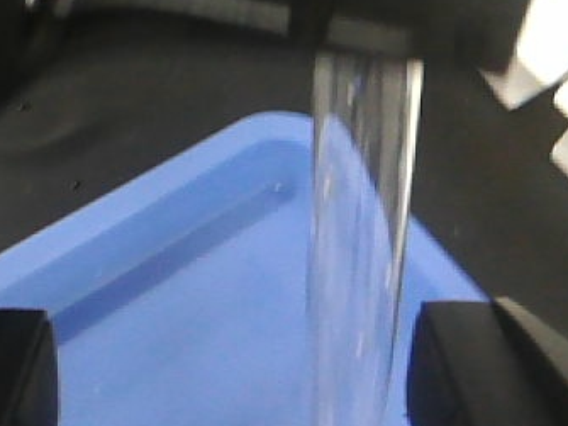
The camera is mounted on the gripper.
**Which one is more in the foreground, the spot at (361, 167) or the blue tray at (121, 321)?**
spot at (361, 167)

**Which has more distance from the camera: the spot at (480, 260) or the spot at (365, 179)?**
spot at (480, 260)

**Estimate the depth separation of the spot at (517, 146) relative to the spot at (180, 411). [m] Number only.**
0.117

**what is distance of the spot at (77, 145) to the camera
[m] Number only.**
0.411

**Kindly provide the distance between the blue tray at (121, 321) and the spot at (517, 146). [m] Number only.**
0.241

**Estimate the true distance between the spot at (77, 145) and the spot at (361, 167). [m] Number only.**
0.267

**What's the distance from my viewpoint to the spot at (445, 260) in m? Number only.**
0.401

